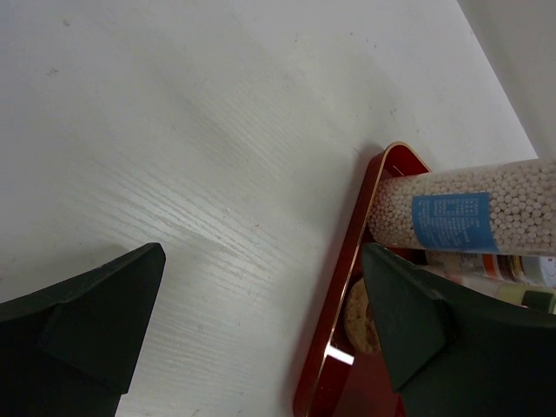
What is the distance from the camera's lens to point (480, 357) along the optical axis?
6.1 cm

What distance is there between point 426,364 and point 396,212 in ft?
0.59

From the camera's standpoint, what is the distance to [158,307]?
0.17 m

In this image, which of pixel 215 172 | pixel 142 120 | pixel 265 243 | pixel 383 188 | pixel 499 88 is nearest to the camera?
pixel 142 120

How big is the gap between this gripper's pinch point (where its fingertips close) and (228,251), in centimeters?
5.6

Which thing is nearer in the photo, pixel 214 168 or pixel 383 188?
pixel 214 168

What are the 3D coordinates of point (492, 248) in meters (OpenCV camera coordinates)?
(0.139, 0.022, 0.211)

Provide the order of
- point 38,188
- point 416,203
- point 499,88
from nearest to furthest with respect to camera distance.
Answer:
point 38,188 < point 416,203 < point 499,88

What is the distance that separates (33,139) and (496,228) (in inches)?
9.72

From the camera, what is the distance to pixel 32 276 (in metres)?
0.14

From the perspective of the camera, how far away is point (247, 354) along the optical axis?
20.6 cm

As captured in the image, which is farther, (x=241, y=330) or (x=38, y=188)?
(x=241, y=330)

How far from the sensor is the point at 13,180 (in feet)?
0.46

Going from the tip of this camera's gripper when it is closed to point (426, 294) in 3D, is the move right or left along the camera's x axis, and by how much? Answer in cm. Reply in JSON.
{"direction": "right", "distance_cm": 4.4}

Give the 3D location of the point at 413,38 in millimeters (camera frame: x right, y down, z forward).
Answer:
(142, -175, 336)

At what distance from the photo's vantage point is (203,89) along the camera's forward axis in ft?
0.64

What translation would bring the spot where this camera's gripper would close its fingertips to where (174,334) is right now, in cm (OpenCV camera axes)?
(-4.7, 4.8, 3.0)

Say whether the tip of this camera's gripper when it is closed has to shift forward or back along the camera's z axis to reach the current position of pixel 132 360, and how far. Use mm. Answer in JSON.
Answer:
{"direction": "back", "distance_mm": 29}

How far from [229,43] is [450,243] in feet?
0.64

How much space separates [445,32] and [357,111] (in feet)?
0.66

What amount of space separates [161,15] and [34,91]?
7.8 cm

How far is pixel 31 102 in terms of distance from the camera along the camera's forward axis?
14.5cm

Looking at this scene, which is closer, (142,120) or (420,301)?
(420,301)

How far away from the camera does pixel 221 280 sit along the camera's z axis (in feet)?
0.65

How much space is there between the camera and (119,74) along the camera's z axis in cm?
16.7

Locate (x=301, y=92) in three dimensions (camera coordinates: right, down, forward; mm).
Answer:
(22, -86, 241)

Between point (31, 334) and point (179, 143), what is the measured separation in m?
0.13
